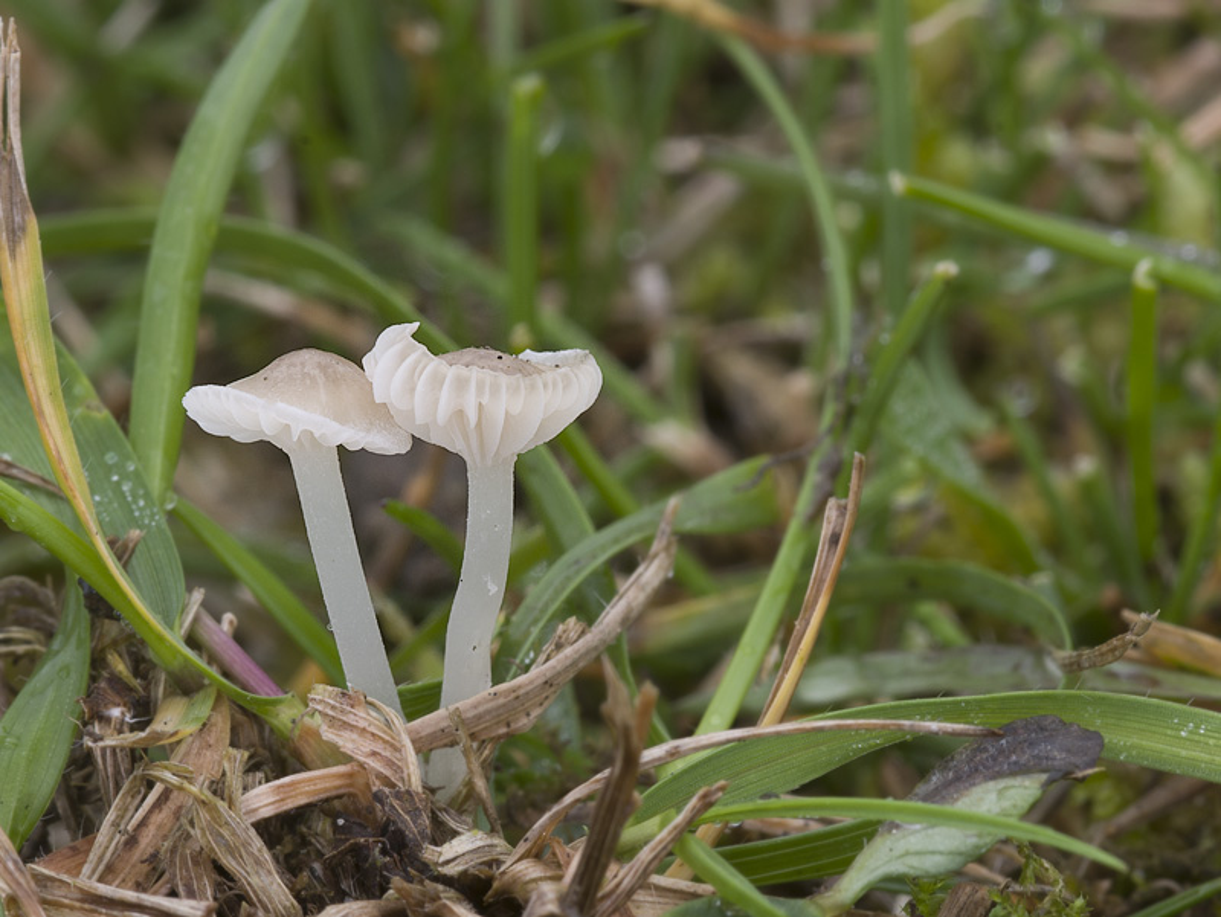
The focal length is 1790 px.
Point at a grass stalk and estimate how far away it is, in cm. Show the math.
Position in the image: (1143, 408)
Edges: (1143, 261), (1143, 560)
Size in pixels = 560 − 261 = 299 px
True size ≈ 2.4 cm
Distance = focal length × true size / size in pixels = 1790 × 2.4 / 299 = 14.4 cm
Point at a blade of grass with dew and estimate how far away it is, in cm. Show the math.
Position in the image: (814, 476)
Edges: (722, 727), (765, 67)
Size in pixels = √((765 − 722)² + (727 − 67)²) = 661 px
True size ≈ 4.7 cm
Distance = focal length × true size / size in pixels = 1790 × 4.7 / 661 = 12.7 cm
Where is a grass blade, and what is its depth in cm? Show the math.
Position in the image: (913, 818)
Edges: (702, 815), (1127, 867)
Size in pixels = √((1127 − 702)² + (867 − 815)²) = 428 px
True size ≈ 2.3 cm
Distance = focal length × true size / size in pixels = 1790 × 2.3 / 428 = 9.6 cm
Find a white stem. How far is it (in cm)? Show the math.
Position in the image: (476, 603)
Edges: (443, 798), (498, 466)
Size in pixels = √((498 − 443)² + (798 − 466)²) = 337 px
True size ≈ 2.0 cm
Distance = focal length × true size / size in pixels = 1790 × 2.0 / 337 = 10.6 cm
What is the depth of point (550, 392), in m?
0.098
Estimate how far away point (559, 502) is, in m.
0.124
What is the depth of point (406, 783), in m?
0.106
